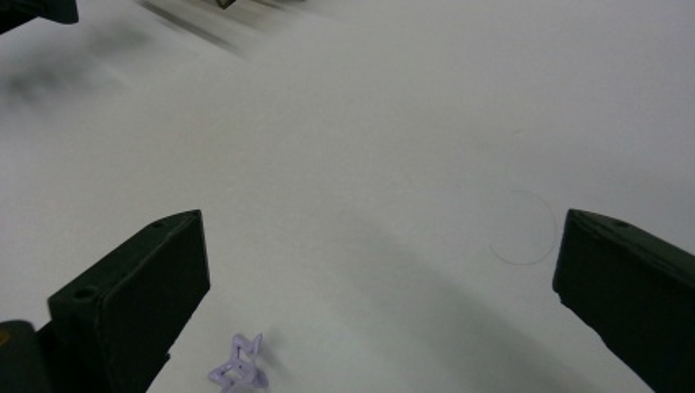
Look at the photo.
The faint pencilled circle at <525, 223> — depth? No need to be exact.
16 centimeters
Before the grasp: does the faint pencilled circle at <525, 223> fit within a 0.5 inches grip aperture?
no
